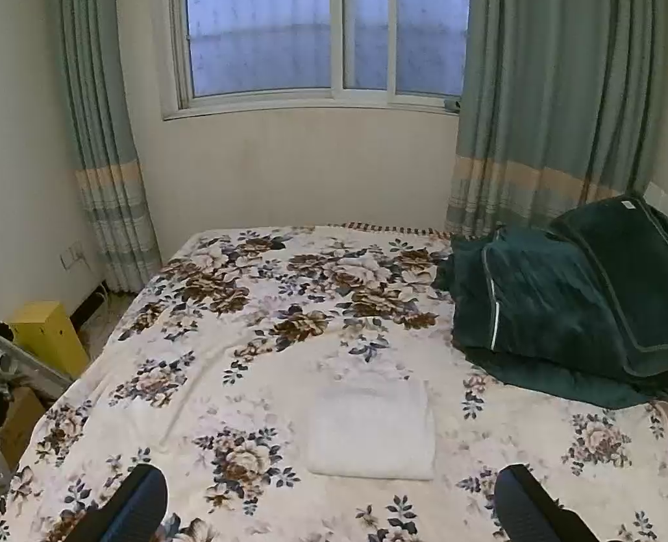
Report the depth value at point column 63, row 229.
1.81m
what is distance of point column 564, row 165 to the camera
1.44m
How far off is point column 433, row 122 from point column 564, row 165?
0.58m
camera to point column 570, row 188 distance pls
1.48m
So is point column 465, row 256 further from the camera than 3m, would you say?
No
